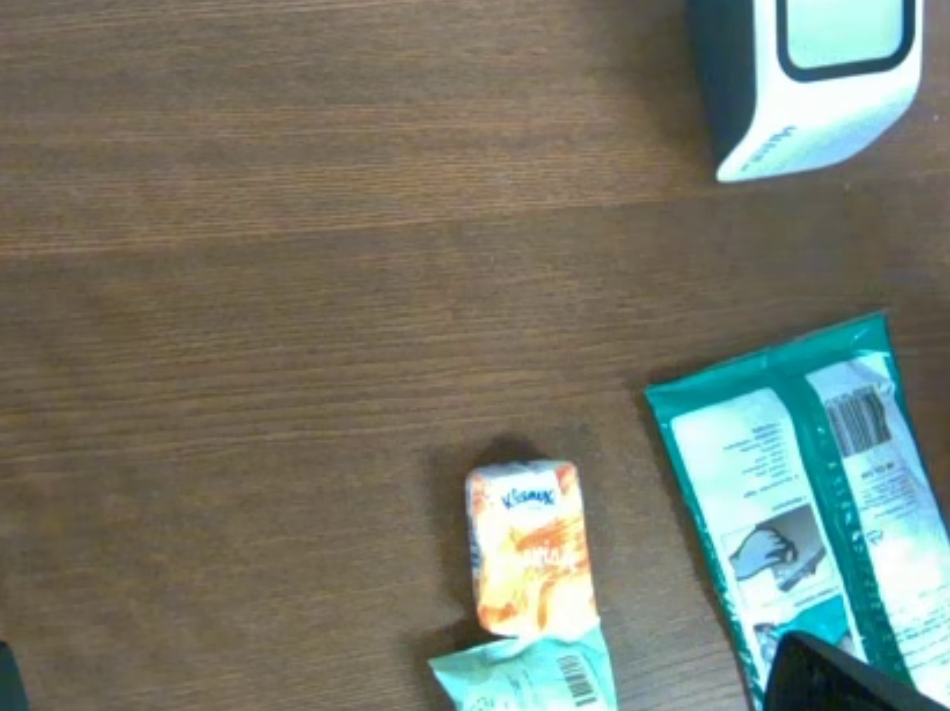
**Question:** With respect to the barcode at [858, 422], does a leftward slide of the gripper in the camera image move it toward it or away from it?
**Answer:** away from it

**Question:** Looking from the bottom of the picture upward, is the pale green packet at [529, 688] seen later than the barcode?
**Answer:** no

**Question:** Compared with the barcode, which side edge of the frame is the pale green packet at [529, 688] farther from, right or left?
**Answer:** right

